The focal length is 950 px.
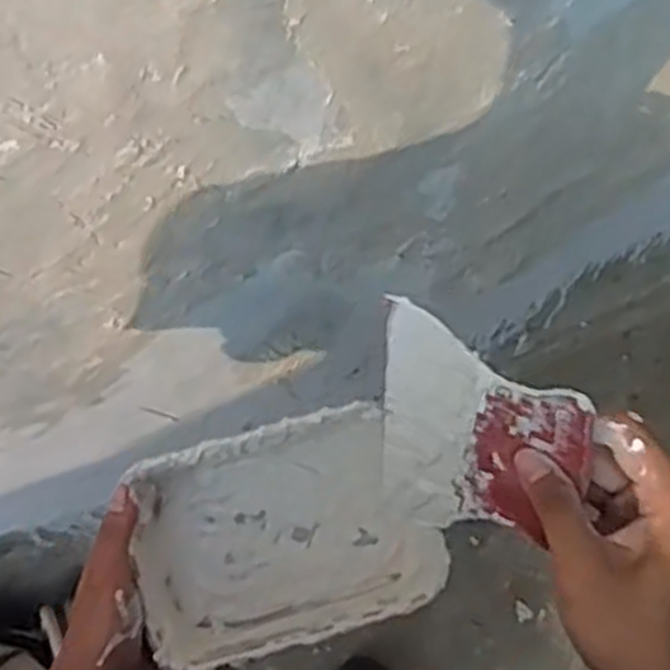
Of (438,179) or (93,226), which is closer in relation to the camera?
(93,226)

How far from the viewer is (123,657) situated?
1.737ft

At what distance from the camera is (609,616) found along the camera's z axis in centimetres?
38.5

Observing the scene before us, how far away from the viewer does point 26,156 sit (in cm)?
51.1

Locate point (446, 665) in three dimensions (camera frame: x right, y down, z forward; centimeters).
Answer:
(17.7, 52.4, 153.3)

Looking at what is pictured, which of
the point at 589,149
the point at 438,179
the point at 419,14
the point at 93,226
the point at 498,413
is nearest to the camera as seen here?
the point at 498,413

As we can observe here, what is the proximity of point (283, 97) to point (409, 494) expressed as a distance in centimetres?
25.1

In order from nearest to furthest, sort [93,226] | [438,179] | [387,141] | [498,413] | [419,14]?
[498,413] < [419,14] < [93,226] < [387,141] < [438,179]

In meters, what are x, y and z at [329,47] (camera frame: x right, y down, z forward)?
(-0.003, -0.168, 0.546)

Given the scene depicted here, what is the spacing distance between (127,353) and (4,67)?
0.413 meters

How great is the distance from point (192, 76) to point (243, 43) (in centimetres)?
3.3

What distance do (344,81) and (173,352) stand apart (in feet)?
1.227

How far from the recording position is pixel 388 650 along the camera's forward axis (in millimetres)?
1532

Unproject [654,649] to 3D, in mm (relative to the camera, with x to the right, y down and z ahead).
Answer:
(128, 126, 384)

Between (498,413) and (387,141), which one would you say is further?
(387,141)

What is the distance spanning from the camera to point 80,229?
0.608m

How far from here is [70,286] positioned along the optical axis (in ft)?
2.191

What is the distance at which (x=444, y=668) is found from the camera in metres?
1.532

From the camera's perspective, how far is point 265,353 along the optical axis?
99.4 cm

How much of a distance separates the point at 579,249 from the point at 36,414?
695 mm

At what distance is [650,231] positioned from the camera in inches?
49.98

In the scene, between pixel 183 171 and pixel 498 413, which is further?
pixel 183 171

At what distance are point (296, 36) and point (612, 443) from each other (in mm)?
280
